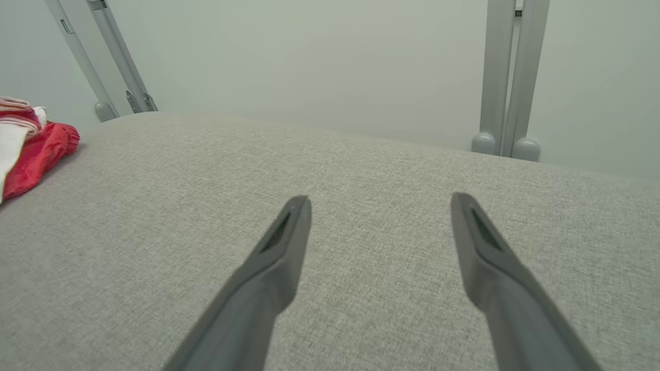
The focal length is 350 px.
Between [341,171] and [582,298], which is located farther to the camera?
[341,171]

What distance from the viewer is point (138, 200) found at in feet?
0.990

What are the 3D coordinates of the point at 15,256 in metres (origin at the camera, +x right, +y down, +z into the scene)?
(-0.225, 0.051, 0.270)

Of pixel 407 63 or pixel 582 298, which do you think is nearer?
pixel 582 298

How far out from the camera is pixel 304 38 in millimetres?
672

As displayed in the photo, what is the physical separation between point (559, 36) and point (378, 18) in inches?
10.79

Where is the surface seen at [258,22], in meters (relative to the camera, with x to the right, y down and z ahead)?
(-0.140, -0.327, 0.712)

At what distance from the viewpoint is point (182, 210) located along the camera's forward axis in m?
0.277

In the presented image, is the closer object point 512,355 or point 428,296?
point 512,355

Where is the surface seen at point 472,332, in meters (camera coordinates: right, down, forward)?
(0.065, 0.067, 0.155)

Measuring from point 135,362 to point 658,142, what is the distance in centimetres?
61.5

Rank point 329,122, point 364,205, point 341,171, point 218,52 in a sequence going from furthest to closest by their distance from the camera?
point 218,52
point 329,122
point 341,171
point 364,205

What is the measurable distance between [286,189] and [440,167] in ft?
0.413

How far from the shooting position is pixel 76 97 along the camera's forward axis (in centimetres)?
101.1

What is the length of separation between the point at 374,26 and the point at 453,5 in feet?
0.450

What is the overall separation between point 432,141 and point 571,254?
0.469 metres

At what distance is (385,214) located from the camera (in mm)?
233

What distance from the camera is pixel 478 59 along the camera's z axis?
51.1 cm

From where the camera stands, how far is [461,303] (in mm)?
167

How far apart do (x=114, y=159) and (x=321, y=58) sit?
41.7 cm

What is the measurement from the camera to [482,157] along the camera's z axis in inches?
11.19

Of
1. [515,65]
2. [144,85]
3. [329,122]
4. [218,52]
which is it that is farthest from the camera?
[144,85]

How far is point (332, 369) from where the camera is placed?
0.153 meters
